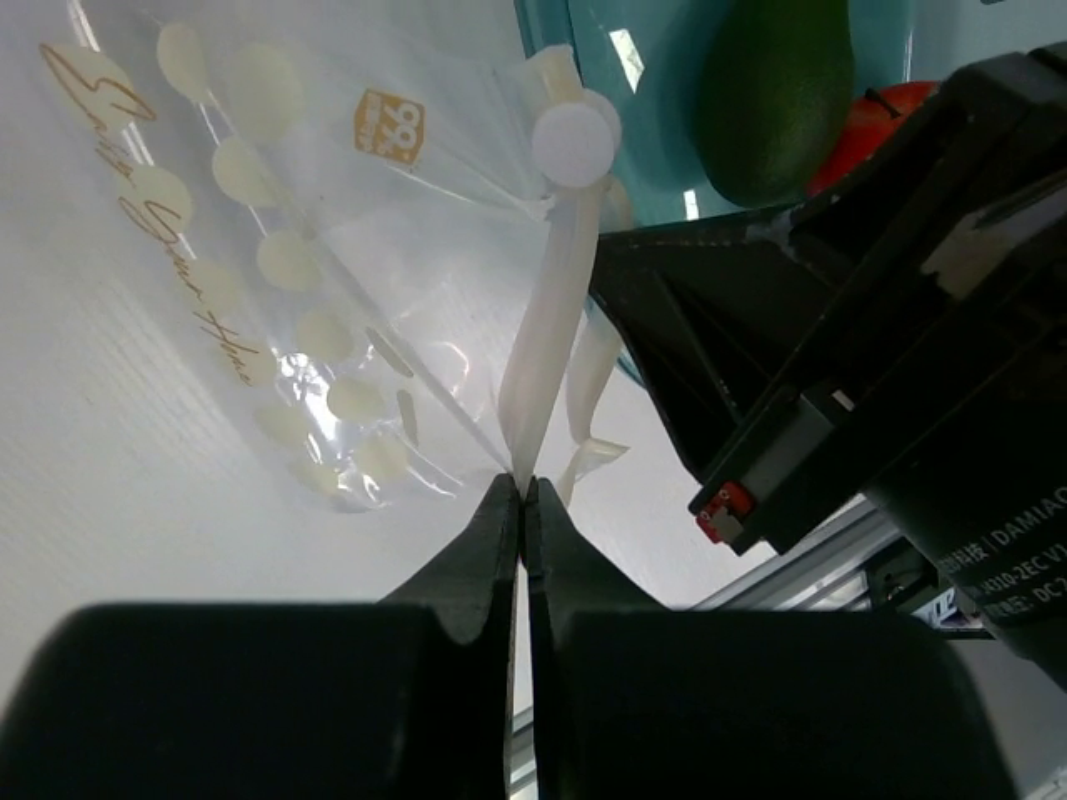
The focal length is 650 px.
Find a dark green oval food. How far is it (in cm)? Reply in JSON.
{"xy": [779, 67], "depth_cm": 24.4}
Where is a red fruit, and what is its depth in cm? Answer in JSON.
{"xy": [879, 112], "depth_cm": 27.8}
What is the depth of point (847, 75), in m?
0.25
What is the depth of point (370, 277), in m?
0.27
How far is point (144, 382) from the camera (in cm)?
26.2
